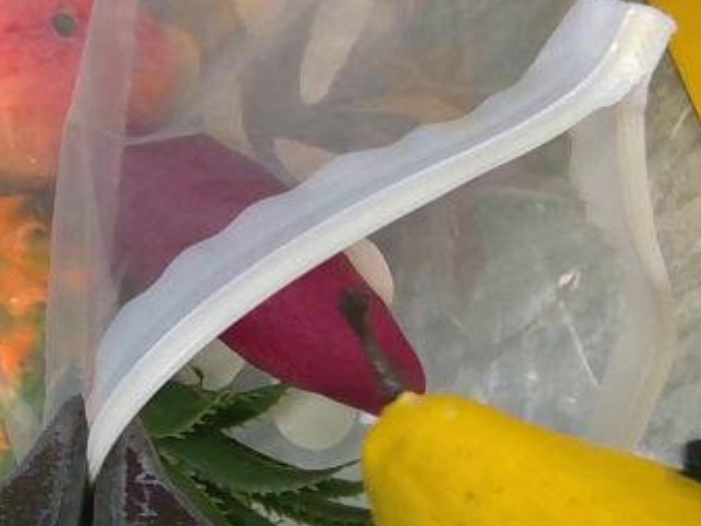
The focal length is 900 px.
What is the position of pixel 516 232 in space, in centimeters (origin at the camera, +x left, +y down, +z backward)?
(-5.9, -1.1, -35.7)

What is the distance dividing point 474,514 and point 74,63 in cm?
17.6

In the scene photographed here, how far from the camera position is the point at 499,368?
35.9 centimetres

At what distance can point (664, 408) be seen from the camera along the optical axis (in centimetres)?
37.7

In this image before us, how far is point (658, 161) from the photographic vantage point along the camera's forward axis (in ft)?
1.213

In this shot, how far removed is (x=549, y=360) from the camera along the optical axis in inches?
14.32

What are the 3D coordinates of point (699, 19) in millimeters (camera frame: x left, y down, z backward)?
(-110, -79, -331)

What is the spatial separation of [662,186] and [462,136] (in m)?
0.262

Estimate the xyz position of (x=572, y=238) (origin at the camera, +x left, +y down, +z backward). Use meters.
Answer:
(-0.079, -0.008, -0.363)

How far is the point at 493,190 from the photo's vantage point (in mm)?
354

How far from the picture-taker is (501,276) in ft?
1.171

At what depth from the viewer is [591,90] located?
12.8cm

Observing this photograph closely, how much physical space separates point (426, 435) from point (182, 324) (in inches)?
1.99

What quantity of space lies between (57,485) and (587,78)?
3.34 inches

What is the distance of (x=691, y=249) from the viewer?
14.77 inches

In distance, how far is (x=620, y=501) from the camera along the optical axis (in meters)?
0.139
